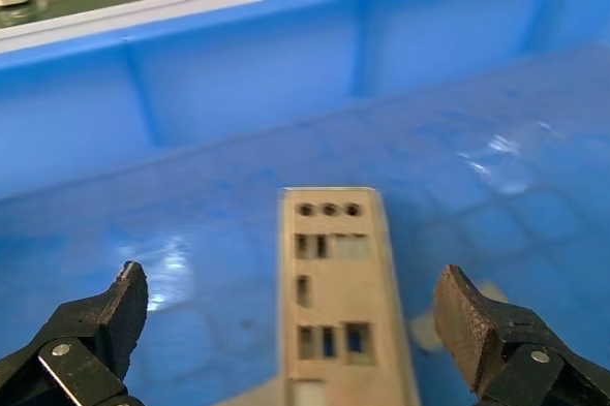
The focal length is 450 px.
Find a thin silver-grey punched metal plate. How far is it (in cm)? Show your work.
Location: (341, 320)
Edge pixels: (277, 328), (402, 324)
Apparent span = √((402 − 277)² + (328 − 324)²) = 125 px
Real span ≈ 4.7 cm
Distance = focal length × real span ÷ apparent span = 450 × 4.7 ÷ 125 = 16.9 cm
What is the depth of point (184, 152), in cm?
25.2
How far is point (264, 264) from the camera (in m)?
0.206
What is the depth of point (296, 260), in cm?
18.5
